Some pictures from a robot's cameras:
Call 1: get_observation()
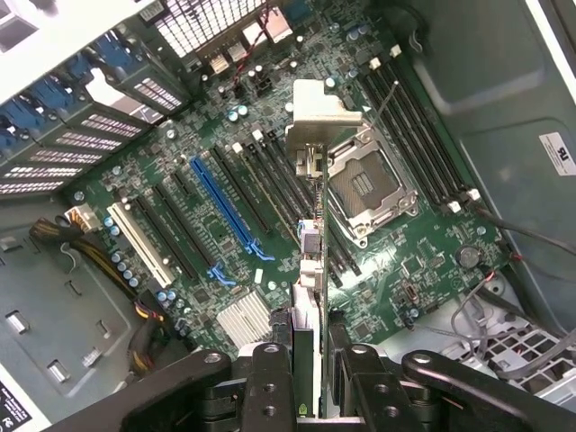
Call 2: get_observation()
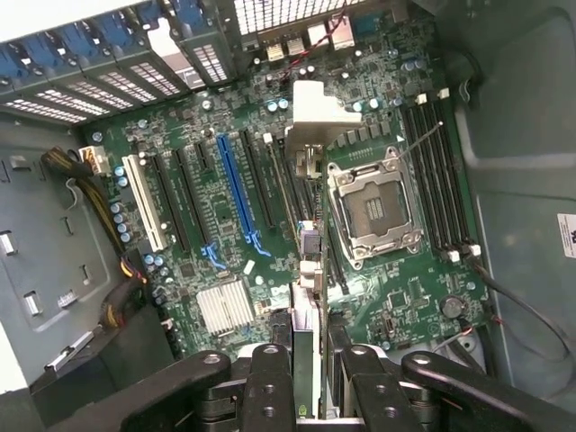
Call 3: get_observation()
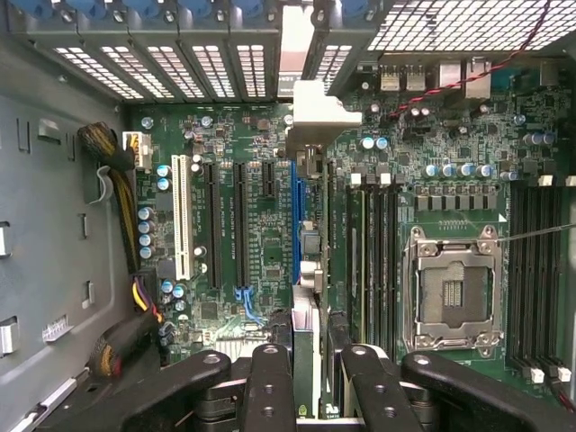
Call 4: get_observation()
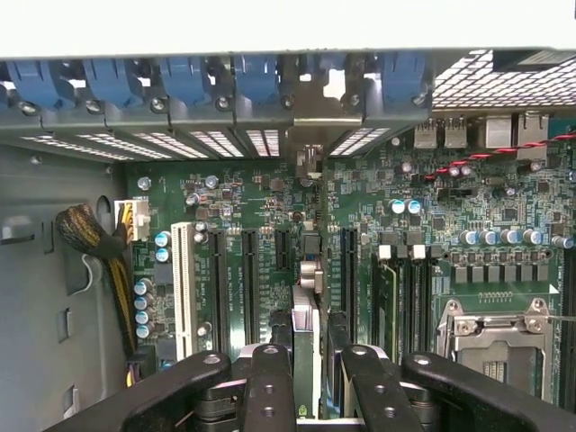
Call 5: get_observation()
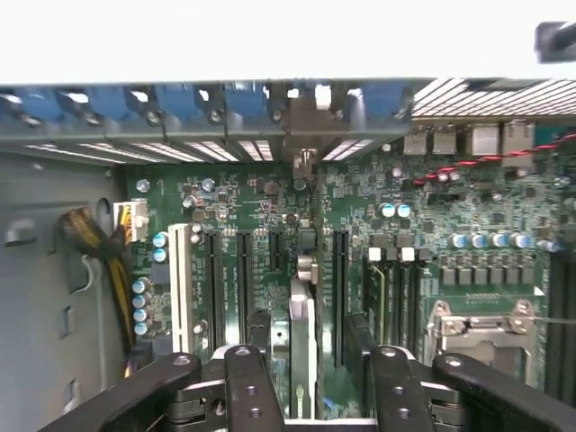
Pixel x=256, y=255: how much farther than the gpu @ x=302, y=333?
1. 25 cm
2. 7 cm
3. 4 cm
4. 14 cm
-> 2
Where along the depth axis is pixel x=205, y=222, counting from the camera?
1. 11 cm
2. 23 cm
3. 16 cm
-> 2
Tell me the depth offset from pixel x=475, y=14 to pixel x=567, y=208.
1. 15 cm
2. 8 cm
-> 1
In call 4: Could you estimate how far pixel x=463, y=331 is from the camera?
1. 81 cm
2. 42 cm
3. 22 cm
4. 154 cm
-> 3
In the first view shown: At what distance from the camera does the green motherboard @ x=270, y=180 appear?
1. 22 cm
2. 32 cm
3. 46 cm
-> 2
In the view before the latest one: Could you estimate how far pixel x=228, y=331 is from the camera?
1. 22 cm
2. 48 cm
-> 1
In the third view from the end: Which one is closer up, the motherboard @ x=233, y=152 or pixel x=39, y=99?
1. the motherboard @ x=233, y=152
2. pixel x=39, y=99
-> 2
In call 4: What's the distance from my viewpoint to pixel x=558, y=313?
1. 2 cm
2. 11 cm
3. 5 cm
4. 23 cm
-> 4
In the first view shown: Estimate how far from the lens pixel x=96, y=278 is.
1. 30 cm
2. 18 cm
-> 1
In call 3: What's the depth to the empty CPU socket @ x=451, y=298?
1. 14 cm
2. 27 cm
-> 2
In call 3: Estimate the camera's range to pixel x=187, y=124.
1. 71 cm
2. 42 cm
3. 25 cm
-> 3
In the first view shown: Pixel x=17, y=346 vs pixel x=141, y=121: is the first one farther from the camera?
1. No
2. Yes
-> 1
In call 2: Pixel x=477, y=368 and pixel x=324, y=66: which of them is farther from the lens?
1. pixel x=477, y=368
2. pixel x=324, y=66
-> 1
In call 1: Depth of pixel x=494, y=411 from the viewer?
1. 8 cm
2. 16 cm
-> 1
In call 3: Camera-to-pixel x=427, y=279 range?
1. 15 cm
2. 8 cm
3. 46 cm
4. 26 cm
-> 4
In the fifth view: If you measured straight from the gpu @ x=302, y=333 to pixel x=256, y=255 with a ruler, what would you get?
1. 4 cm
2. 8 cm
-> 2
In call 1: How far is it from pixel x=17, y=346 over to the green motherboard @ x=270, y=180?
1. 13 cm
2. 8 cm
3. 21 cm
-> 3
